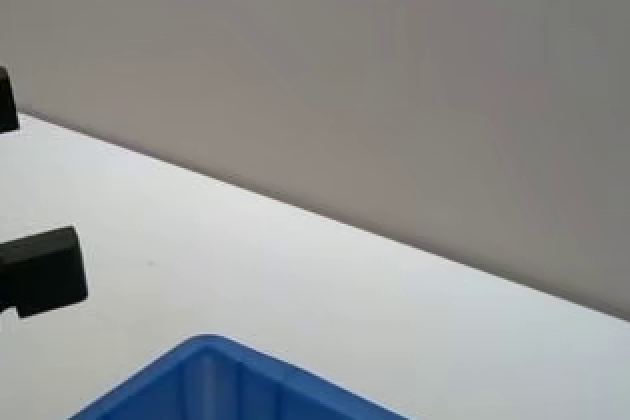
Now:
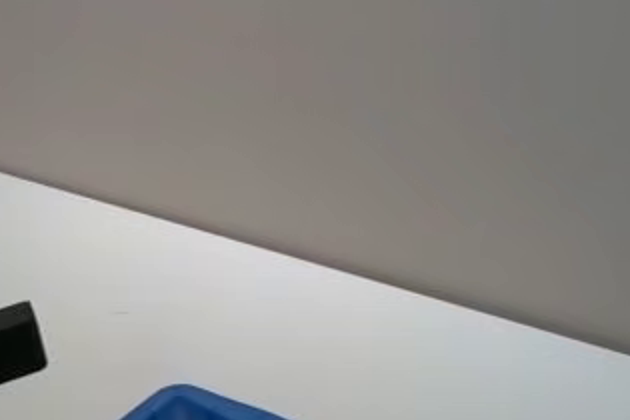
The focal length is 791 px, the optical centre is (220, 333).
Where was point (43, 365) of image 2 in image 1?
[83, 296]
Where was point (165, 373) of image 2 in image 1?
[193, 323]
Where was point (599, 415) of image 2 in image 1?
out of view
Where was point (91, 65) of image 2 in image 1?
[127, 5]
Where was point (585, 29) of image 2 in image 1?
out of view
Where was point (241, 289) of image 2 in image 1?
[270, 244]
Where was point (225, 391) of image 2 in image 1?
[250, 346]
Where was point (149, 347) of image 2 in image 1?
[173, 297]
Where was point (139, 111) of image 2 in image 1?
[174, 56]
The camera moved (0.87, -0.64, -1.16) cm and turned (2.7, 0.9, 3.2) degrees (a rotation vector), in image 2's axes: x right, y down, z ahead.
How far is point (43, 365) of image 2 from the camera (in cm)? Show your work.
Same point in image 1: (83, 296)
Lens distortion: small
With the camera's turn undone = (83, 296) rotated by (-2.7, -0.9, -3.2) degrees = (69, 341)
Disparity in x = 69 - 43 = 26 px
Pixels from centre = 69 - 220 = -151 px
Depth = (focal length * move right - pixels from centre * move ahead) / disparity = (791 * 0.87 - (-151) * (-1.16)) / 26 = (688.17 - 175.16) / 26 = 513.01 / 26 = 19.7 cm
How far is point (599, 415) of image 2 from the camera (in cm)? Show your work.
Same point in image 1: out of view, so can't triangulate
Depth by eye: about 45.3 cm
